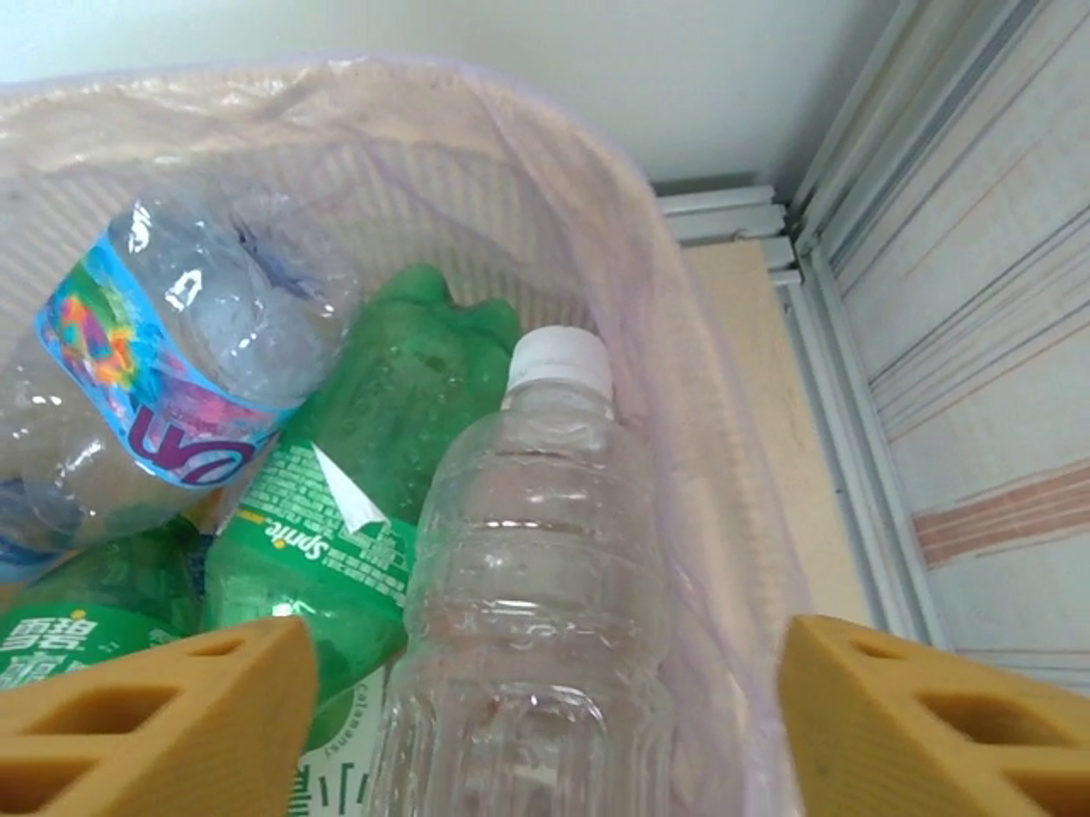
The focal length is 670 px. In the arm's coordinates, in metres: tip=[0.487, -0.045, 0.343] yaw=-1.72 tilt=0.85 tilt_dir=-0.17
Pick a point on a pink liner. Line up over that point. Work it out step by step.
Pink liner: pixel (682, 341)
Spot straight below the gripper: (544, 653)
Offset right in the picture ~ 0.029 m
Offset up in the picture ~ 0.062 m
Picture right, in the arm's axes = (cos(yaw), sin(yaw)) = (cos(-1.72), sin(-1.72)) = (-0.149, -0.989)
Picture up, in the arm's axes = (-sin(yaw), cos(yaw)) = (0.989, -0.149)
Move = offset right * picture right + offset up * picture up = 0.029 * (-0.149, -0.989) + 0.062 * (0.989, -0.149) = (0.057, -0.038) m
New position = tip + move = (0.487, -0.045) + (0.057, -0.038) = (0.544, -0.083) m
Distance to move = sqrt(0.057**2 + (-0.038)**2) = 0.069 m
Already lined up (within 0.02 m)? 0.069 >= 0.02, so no
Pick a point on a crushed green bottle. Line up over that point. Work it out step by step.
Crushed green bottle: pixel (367, 462)
Spot straight below the gripper: (544, 653)
Offset right in the picture ~ -0.048 m
Offset up in the picture ~ 0.049 m
Picture right, in the arm's axes = (cos(yaw), sin(yaw)) = (cos(-1.72), sin(-1.72)) = (-0.149, -0.989)
Picture up, in the arm's axes = (-sin(yaw), cos(yaw)) = (0.989, -0.149)
Move = offset right * picture right + offset up * picture up = -0.048 * (-0.149, -0.989) + 0.049 * (0.989, -0.149) = (0.056, 0.040) m
New position = tip + move = (0.487, -0.045) + (0.056, 0.040) = (0.543, -0.005) m
Distance to move = sqrt(0.056**2 + 0.040**2) = 0.069 m
Already lined up (within 0.02 m)? 0.069 >= 0.02, so no
